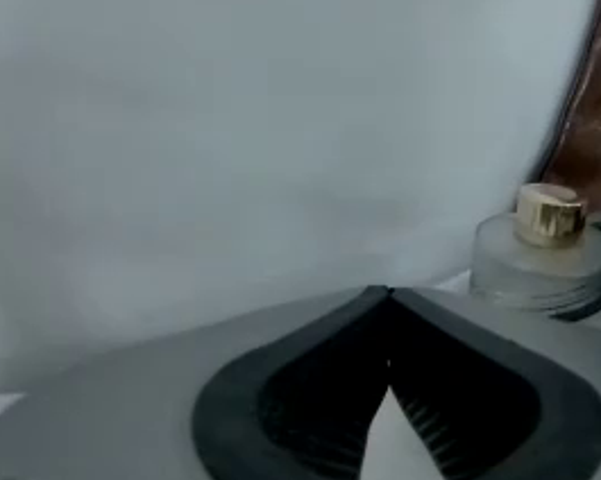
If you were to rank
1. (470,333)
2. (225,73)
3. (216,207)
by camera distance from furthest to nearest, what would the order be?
(216,207) > (225,73) > (470,333)

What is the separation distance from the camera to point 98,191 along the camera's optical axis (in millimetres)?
132

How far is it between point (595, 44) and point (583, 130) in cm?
6.9

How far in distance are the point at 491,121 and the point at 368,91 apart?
0.095 meters

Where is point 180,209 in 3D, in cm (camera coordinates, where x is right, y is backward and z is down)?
(-5.1, -14.7, -1.1)

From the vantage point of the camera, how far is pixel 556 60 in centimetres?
17.3

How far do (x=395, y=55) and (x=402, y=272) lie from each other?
13.6 centimetres

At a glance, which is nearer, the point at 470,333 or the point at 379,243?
the point at 470,333

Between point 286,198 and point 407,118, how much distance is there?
0.073 m

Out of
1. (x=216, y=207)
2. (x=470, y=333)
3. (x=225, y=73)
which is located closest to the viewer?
(x=470, y=333)

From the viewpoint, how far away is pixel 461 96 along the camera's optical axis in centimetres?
16.4

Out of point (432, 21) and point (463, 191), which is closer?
point (432, 21)

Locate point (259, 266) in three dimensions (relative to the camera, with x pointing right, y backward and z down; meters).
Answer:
(-0.020, -0.177, 0.013)

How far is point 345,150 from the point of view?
0.158m

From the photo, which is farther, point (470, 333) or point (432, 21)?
point (432, 21)

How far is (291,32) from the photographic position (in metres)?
0.120

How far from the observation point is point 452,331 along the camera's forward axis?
0.269ft

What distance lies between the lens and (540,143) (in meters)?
0.210

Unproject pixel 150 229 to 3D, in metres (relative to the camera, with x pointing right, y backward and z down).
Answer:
(-0.063, -0.148, -0.002)

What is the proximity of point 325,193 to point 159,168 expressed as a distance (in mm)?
75

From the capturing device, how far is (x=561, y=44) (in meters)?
0.167

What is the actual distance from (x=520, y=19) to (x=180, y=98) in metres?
0.195

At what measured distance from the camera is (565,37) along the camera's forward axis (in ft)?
0.541
